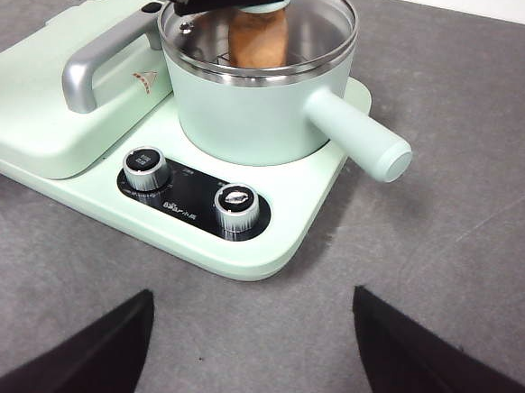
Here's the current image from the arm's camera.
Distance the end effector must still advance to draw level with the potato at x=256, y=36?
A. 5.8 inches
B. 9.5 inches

B. 9.5 inches

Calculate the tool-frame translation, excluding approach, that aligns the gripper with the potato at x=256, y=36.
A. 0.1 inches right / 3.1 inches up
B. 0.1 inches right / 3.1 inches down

A. 0.1 inches right / 3.1 inches up

